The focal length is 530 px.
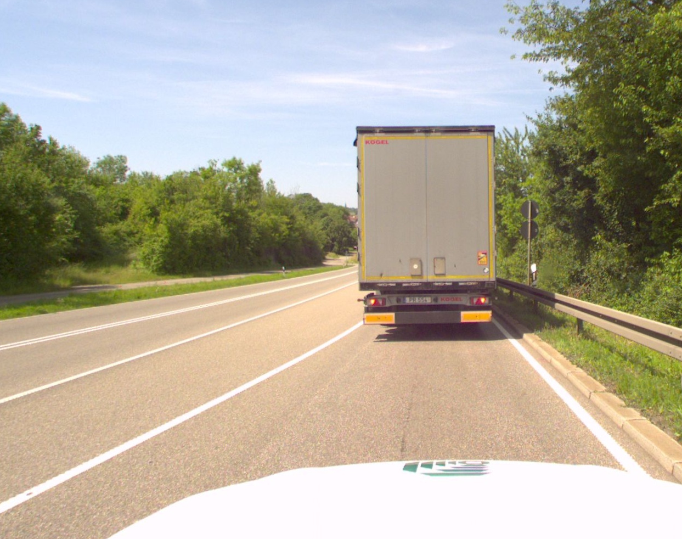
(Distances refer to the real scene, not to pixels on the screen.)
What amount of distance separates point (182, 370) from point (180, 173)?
75.1 m

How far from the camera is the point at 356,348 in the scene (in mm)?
9429

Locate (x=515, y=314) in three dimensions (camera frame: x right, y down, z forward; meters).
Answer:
(4.39, 1.11, 12.69)

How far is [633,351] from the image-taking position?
7175mm

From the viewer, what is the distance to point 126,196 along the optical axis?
7486 centimetres

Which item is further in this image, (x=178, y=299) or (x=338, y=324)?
(x=178, y=299)

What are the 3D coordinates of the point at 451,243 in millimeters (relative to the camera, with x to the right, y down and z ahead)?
(2141, -486, 9803)

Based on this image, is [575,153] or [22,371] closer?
[22,371]

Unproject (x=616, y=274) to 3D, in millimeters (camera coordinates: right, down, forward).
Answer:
(8068, 161, 14342)

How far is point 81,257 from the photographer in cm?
5100

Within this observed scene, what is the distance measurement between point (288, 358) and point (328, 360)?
2.40ft

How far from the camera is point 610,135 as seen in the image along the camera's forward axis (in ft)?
38.9

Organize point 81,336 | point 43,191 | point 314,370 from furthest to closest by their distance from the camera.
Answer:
1. point 43,191
2. point 81,336
3. point 314,370

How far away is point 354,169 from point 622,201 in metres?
9.07

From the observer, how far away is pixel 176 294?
1062 inches

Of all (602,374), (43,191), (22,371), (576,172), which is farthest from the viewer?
(43,191)

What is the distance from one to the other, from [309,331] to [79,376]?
4783 mm

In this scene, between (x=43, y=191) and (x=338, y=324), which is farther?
(x=43, y=191)

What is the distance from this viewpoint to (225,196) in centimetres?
5907

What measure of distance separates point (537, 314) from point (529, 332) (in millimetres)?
3022

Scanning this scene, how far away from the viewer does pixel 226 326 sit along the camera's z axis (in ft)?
42.7

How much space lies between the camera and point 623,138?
11638 millimetres

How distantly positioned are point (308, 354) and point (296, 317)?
5.71 meters
